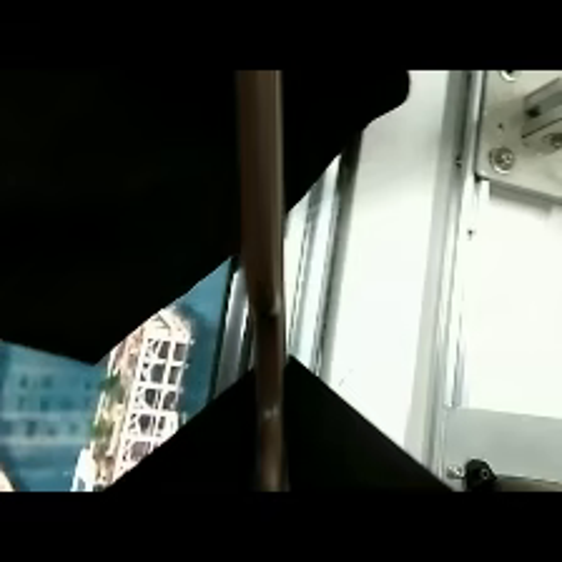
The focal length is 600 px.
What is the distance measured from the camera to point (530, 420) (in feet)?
1.300

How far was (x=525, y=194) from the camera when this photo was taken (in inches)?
17.03

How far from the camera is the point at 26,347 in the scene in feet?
1.050

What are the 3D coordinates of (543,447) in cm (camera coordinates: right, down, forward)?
(18.5, 10.4, 39.6)

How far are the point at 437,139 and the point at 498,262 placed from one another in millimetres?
97

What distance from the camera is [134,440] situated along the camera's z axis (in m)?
0.334

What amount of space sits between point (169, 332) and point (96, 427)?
0.215 ft

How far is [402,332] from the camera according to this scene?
1.302 ft

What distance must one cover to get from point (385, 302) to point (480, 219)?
3.59 inches

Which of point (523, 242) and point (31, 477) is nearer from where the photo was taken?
point (31, 477)

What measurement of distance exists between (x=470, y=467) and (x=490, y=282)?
12.9 cm

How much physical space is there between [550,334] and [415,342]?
11.2 centimetres

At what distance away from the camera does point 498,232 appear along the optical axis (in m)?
0.429

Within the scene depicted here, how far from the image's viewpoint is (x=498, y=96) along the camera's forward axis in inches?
16.58

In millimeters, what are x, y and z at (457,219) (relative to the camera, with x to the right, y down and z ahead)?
(134, -49, 413)

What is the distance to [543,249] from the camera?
44.0cm

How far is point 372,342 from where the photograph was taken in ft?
1.279

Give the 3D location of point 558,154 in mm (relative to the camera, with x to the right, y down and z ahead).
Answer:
(211, -97, 428)

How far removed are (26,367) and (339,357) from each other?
18.5 centimetres
